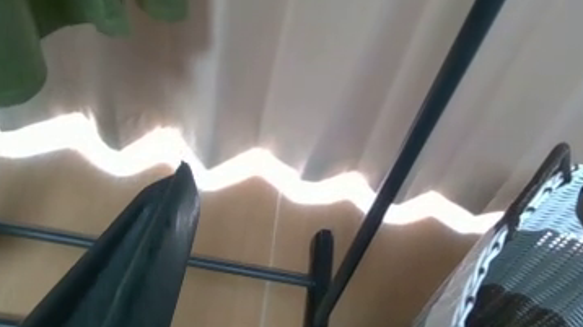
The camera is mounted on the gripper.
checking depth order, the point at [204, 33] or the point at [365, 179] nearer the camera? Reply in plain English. The point at [204, 33], by the look of it.
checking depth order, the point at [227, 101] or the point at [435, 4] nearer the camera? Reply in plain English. The point at [435, 4], by the look of it.
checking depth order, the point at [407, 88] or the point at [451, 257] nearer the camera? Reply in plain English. The point at [407, 88], by the look of it.
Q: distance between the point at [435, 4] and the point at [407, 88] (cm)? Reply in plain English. I'd say 15.5cm.
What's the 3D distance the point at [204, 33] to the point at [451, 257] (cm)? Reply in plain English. It's about 61.7cm.
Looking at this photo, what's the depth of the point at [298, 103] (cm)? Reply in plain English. Close to 90.9cm.
